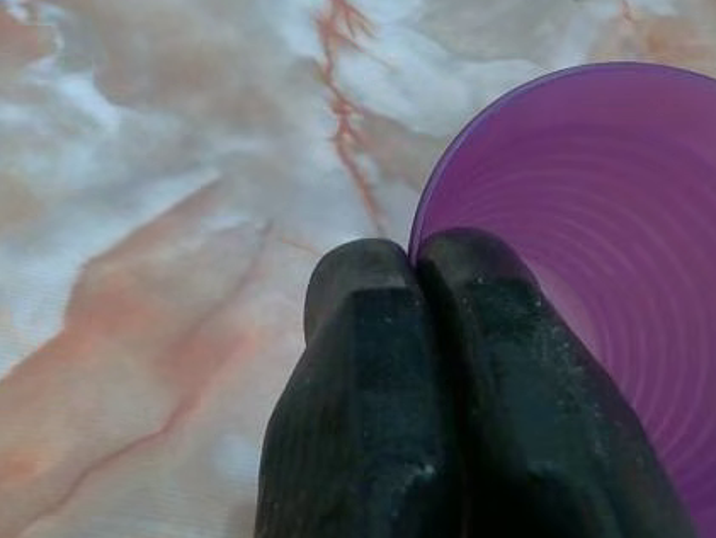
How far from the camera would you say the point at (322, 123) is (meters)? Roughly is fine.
0.24 m
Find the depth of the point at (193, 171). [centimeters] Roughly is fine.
21 cm
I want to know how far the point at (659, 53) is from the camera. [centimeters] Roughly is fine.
32 cm
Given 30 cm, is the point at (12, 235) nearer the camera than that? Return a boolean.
true
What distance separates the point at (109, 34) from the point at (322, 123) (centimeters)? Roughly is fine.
8 cm
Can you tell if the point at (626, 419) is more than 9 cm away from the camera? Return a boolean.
false
